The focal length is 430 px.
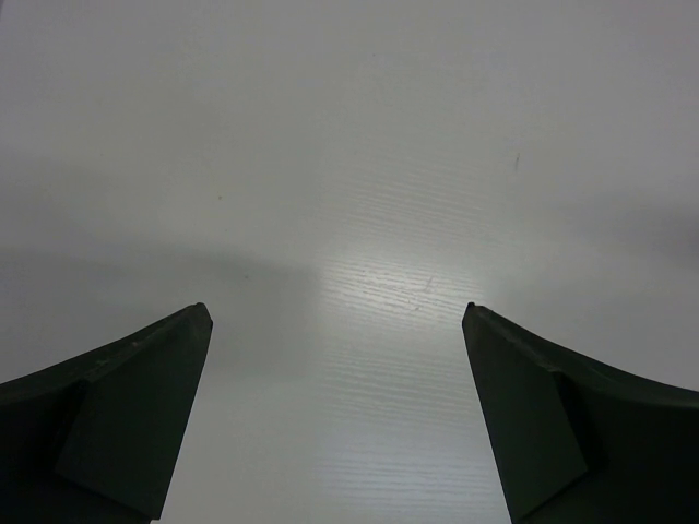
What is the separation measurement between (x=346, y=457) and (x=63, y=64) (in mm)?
299

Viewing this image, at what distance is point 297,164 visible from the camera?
278 millimetres

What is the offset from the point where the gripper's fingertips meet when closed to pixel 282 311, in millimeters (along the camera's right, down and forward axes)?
(-39, 13, 127)

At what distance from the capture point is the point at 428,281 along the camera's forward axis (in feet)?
0.983

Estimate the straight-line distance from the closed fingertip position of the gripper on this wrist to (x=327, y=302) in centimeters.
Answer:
13.4

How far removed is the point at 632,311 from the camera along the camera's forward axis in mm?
341

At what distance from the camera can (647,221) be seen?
0.344 m

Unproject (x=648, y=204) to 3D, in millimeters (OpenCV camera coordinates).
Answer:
(239, -47, 344)

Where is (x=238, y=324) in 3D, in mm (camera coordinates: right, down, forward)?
(-72, 39, 269)

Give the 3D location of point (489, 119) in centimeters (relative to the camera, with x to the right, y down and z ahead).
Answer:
(9.9, -10.4, 31.1)

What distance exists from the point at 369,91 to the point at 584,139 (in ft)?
0.573

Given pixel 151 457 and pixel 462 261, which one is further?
pixel 462 261

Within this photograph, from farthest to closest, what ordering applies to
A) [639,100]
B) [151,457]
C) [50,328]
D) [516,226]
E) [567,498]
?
1. [639,100]
2. [516,226]
3. [50,328]
4. [151,457]
5. [567,498]

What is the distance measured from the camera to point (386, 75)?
29.2 centimetres

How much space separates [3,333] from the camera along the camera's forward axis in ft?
0.785

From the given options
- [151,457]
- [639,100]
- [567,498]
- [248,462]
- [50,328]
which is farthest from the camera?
[639,100]

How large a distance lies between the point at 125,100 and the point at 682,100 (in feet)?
1.388

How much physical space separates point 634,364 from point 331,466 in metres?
0.253

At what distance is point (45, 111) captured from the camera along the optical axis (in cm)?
24.4

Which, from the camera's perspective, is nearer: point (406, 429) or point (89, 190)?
point (89, 190)

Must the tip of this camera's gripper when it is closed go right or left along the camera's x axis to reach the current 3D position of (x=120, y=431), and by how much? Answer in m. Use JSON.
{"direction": "left", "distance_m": 0.046}

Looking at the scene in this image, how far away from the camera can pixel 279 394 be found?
0.275 meters

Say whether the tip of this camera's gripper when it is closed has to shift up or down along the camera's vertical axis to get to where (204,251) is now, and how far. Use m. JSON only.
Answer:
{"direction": "up", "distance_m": 0.025}

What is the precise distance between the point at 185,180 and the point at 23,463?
0.217m

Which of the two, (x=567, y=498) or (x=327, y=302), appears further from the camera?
(x=327, y=302)

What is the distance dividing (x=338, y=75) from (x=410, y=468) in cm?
27.3

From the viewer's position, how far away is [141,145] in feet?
0.841
